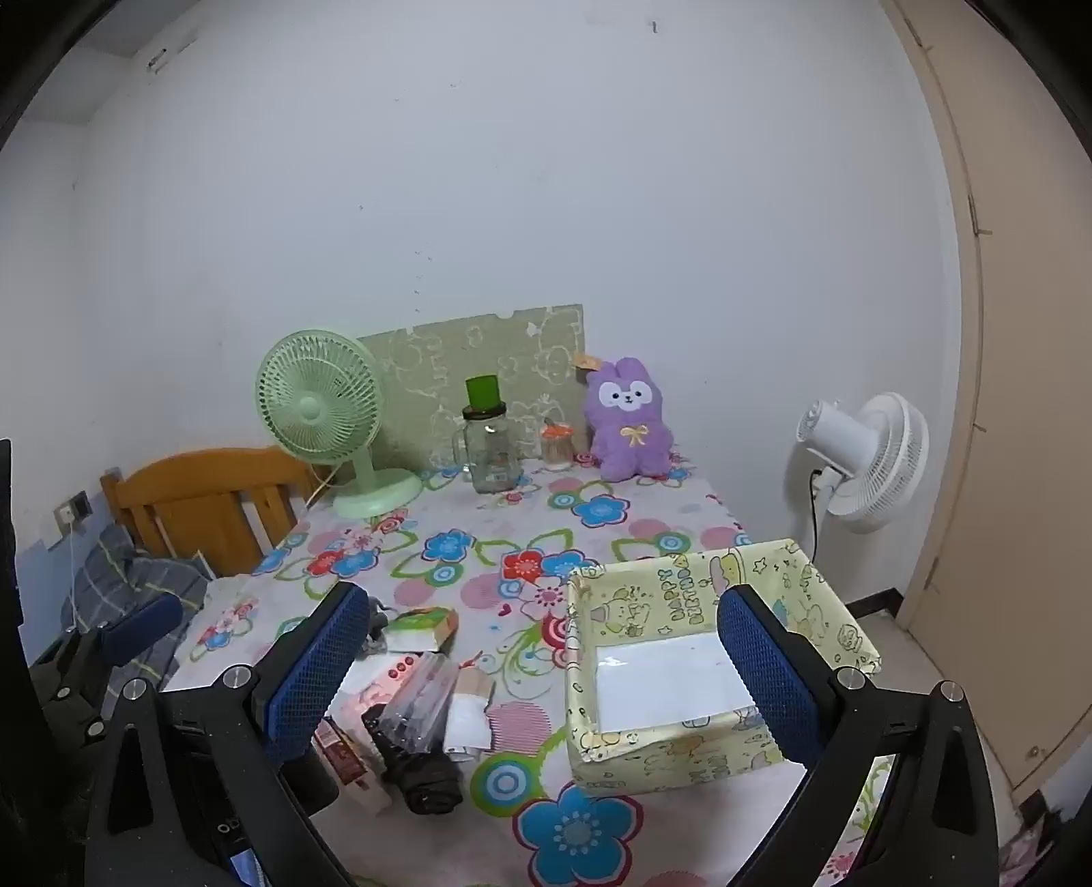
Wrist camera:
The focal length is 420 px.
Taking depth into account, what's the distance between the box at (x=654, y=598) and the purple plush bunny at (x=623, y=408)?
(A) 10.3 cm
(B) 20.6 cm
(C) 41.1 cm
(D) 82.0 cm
C
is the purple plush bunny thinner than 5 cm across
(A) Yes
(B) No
B
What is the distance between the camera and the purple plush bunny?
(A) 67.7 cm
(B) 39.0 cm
A
